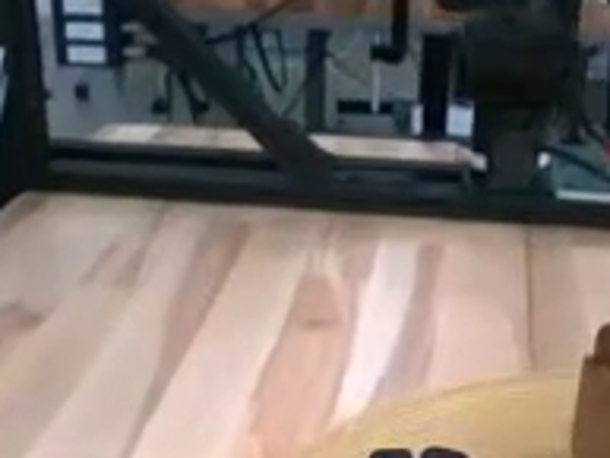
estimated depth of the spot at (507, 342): 566mm.
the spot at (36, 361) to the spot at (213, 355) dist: 93mm.
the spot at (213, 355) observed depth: 553mm.
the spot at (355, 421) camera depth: 490mm.
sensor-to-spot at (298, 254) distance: 687mm.
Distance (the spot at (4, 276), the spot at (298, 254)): 188mm.
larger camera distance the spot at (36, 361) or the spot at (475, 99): The spot at (475, 99).
